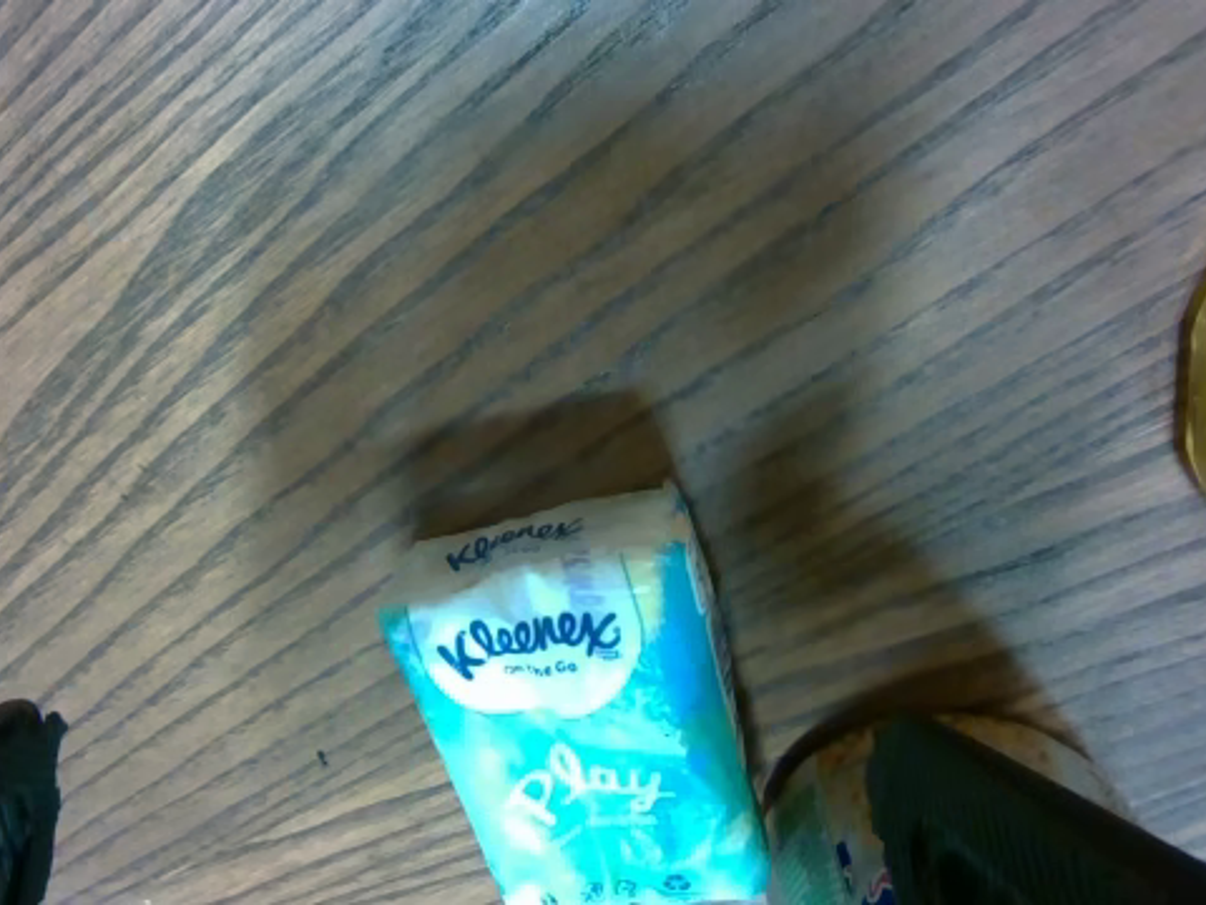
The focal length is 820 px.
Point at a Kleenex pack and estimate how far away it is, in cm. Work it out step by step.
Position in the image: (554, 637)
Edges: (440, 753), (726, 685)
Apparent size = √((726 - 440)² + (753 - 685)²) = 294 px
Actual size ≈ 4.9 cm
Depth = focal length · actual size / apparent size = 820 · 4.9 / 294 = 13.7 cm
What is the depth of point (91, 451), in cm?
16.2
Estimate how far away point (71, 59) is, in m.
0.133
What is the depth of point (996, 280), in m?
0.124
